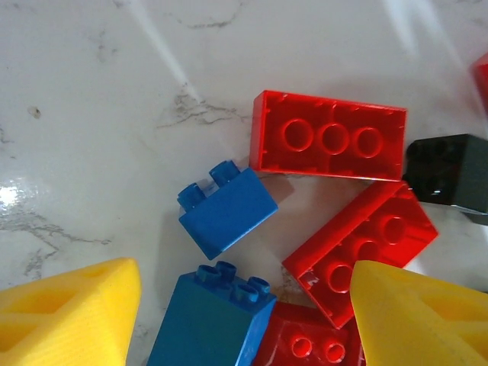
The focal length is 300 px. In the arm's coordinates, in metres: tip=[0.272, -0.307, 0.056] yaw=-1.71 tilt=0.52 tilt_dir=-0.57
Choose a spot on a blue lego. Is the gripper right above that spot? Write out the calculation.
Blue lego: pixel (214, 325)
Spot straight below the gripper: (224, 240)
Offset right in the image ≈ -0.009 m
Offset up in the image ≈ -0.020 m
Image right, in the arm's axes = (cos(yaw), sin(yaw)) = (cos(-1.71), sin(-1.71)) = (-0.139, -0.990)
Image up, in the arm's axes = (-sin(yaw), cos(yaw)) = (0.990, -0.139)
Move = offset right × image right + offset up × image up = -0.009 × (-0.139, -0.990) + (-0.020) × (0.990, -0.139) = (-0.019, 0.012) m
Target = tip + move = (0.272, -0.307) + (-0.019, 0.012) = (0.253, -0.295) m
Length of the move = √((-0.019)² + 0.012²) = 0.022 m
Lined up (within 0.02 m)? 0.022 ≥ 0.02, so no
